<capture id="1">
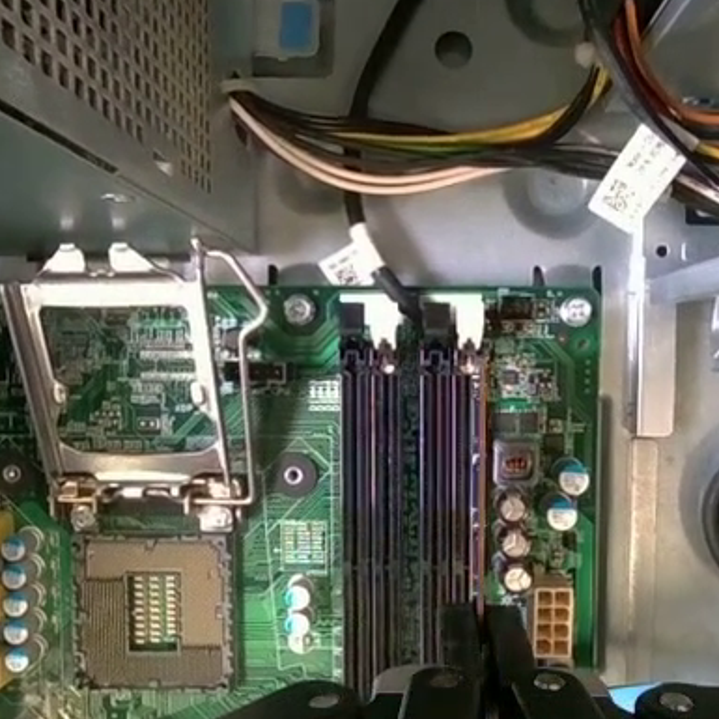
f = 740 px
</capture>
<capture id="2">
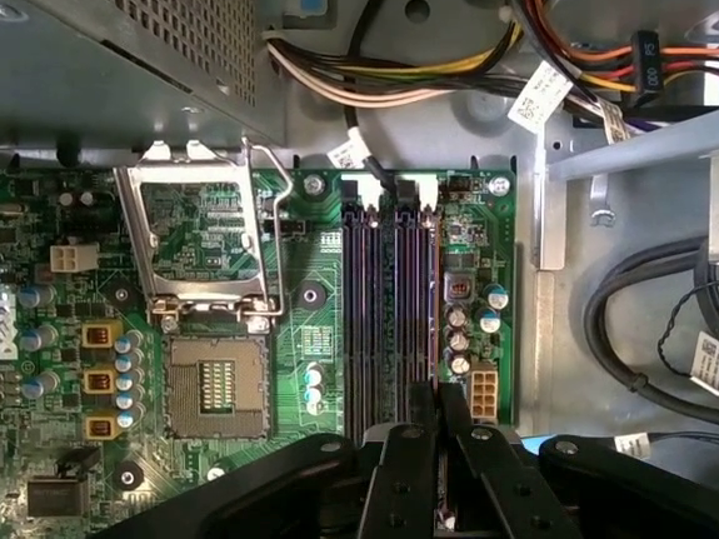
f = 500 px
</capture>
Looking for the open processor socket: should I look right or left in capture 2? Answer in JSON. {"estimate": "left"}
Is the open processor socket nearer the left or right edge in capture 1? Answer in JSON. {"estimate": "left"}
